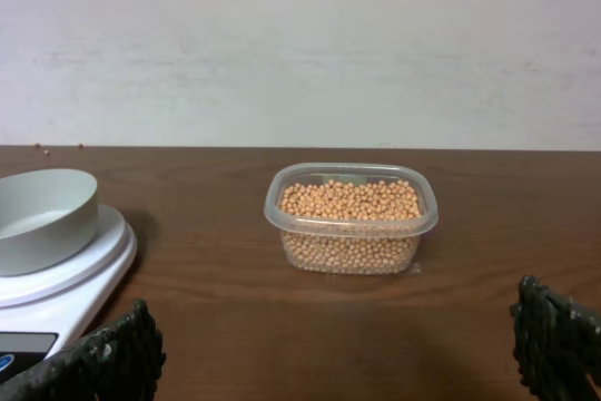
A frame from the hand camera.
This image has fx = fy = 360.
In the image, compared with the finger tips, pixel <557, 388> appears lower.
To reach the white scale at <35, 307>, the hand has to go left.
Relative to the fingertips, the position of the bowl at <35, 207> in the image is higher.
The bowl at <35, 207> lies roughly 39 cm from the fingertips.
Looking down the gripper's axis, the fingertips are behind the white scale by 15 cm.
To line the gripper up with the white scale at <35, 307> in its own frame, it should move 23 cm to the left and 13 cm down.
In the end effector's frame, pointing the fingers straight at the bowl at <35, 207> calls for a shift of 29 cm to the left and 9 cm down.
